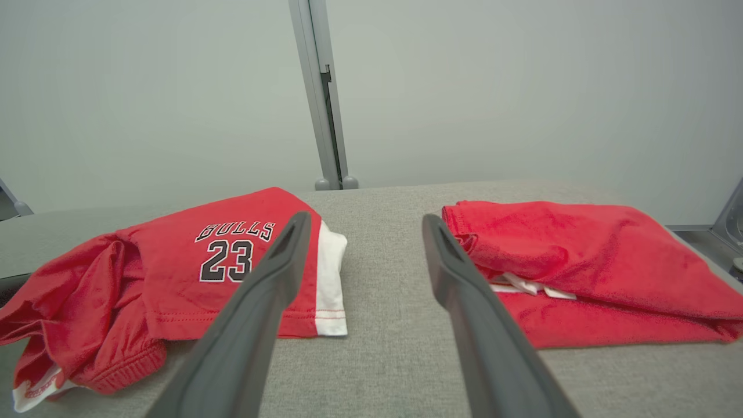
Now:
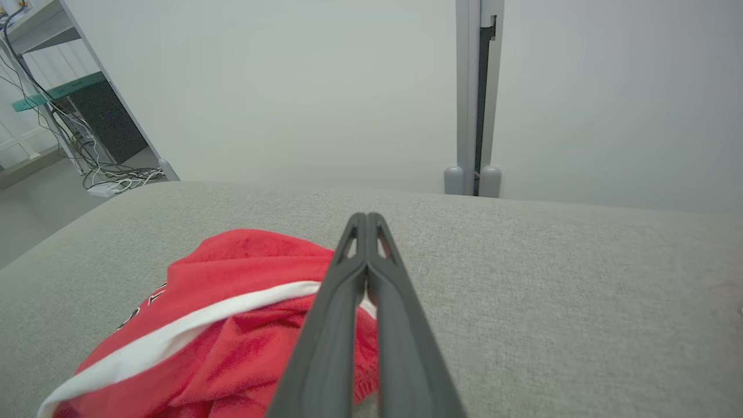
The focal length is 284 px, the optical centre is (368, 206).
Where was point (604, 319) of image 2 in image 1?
[366, 235]
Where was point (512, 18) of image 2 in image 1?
[340, 68]
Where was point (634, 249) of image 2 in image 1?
[397, 202]
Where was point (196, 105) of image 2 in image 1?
[62, 140]
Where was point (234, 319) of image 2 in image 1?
[111, 238]
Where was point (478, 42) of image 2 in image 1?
[321, 84]
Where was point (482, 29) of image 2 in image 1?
[321, 74]
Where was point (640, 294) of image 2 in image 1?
[390, 221]
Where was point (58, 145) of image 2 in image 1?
out of view
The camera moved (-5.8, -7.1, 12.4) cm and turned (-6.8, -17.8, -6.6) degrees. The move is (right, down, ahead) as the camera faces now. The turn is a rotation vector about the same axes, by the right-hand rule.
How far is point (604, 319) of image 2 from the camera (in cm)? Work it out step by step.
In image 1: (366, 235)
Lens distortion: too large to triangulate
Estimated depth ≈ 17.2 cm
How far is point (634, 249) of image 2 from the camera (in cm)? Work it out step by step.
In image 1: (397, 202)
Lens distortion: too large to triangulate
Estimated depth ≈ 21.5 cm
